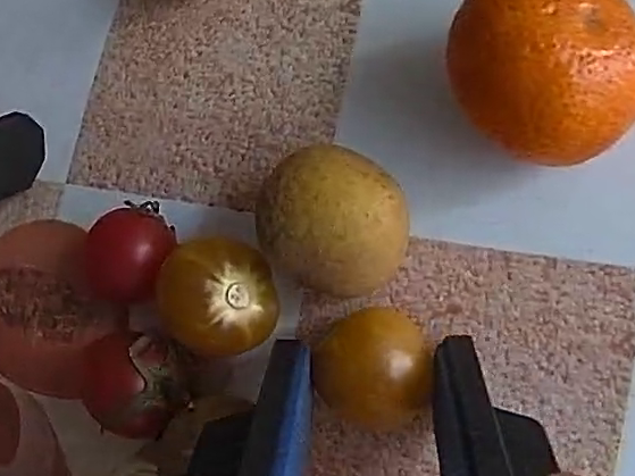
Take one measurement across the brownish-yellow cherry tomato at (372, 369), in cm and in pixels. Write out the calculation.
Real size ≈ 2.2 cm
Edge pixels: (372, 306), (372, 432)
Size in the image = 432 - 306 = 126 px
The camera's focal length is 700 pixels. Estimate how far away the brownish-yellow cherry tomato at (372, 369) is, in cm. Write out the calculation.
Distance = focal length × real size / size in the image = 700 × 2.2 / 126 = 12.2 cm
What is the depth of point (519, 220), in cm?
13.3
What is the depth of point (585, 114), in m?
0.110
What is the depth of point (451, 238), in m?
0.135
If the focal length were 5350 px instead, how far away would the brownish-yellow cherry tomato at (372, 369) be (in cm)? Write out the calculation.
Distance = focal length × real size / size in the image = 5350 × 2.2 / 126 = 93.4 cm
